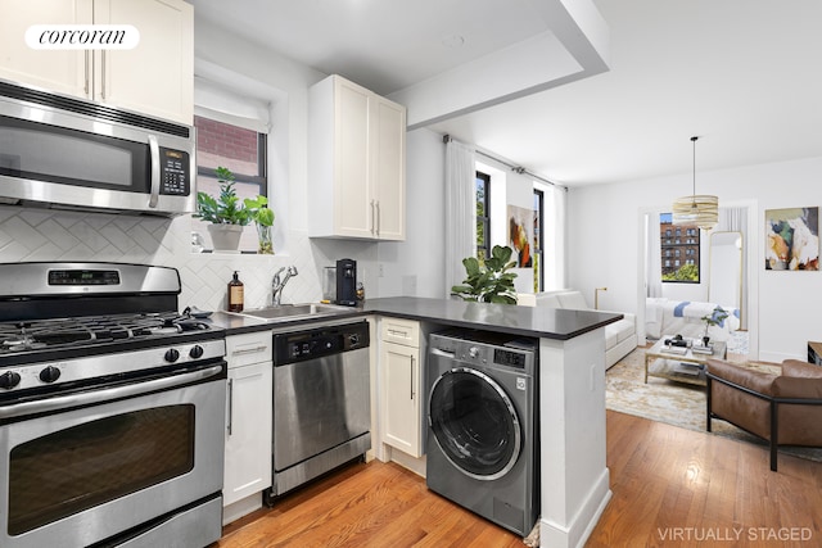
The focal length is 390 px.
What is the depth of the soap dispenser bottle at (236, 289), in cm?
235.5
